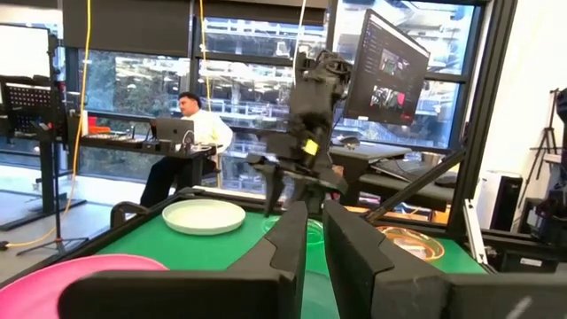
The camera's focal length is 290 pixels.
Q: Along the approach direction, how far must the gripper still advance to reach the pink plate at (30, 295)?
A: 0.171 metres
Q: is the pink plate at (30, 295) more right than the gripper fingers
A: no
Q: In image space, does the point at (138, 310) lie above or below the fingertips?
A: below
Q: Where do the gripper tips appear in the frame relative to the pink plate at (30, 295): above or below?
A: above
